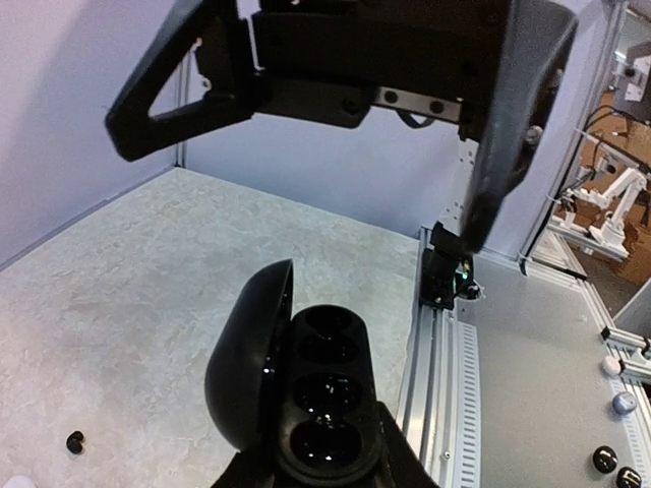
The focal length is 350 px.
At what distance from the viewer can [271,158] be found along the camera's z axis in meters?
0.903

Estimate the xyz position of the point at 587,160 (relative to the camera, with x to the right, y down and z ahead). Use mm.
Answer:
(706, -210, 720)

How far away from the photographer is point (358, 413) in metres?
0.067

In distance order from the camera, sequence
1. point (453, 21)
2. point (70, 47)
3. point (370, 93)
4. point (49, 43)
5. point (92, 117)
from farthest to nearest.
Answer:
point (92, 117)
point (70, 47)
point (49, 43)
point (370, 93)
point (453, 21)

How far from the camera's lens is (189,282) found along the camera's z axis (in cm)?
55.2

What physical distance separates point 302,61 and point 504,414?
52.5 centimetres

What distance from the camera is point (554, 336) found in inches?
23.38

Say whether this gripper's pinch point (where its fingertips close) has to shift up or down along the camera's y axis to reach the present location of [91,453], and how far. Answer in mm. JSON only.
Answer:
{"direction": "down", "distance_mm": 186}

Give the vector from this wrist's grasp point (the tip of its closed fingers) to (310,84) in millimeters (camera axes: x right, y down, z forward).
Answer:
(-5, -116, 40)

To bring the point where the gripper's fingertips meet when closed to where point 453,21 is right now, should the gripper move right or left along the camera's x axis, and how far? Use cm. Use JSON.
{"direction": "right", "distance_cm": 4.1}

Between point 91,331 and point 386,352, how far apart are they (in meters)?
0.443

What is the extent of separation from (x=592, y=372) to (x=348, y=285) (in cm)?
54.0

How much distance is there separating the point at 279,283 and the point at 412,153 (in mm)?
771

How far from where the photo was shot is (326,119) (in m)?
0.141

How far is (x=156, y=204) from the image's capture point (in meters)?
0.738

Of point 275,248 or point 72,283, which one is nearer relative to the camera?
point 72,283

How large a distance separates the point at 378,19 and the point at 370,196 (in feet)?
2.566

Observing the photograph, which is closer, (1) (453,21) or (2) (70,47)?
(1) (453,21)

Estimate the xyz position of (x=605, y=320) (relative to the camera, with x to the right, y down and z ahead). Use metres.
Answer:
(0.727, 0.210, 0.667)

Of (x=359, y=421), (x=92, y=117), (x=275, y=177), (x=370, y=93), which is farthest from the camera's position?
(x=275, y=177)

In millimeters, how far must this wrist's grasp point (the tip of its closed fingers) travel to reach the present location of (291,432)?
33

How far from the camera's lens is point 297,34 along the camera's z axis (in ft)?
0.403

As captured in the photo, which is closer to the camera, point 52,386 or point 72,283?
point 52,386

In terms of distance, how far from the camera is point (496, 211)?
5.7cm

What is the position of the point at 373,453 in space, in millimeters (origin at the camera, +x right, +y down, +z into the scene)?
(11, 46, 64)

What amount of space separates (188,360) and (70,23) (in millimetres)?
649

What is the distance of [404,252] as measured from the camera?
2.496ft
